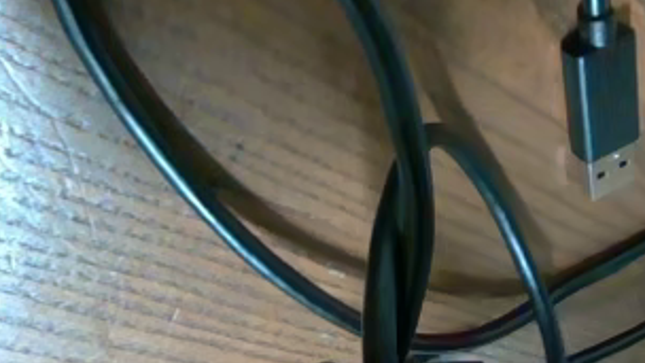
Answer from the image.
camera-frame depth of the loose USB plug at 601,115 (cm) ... 14.0
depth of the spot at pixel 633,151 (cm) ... 15.6
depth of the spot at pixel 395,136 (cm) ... 12.2
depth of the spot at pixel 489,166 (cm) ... 14.5
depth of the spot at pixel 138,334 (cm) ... 13.7
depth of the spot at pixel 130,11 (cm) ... 10.4
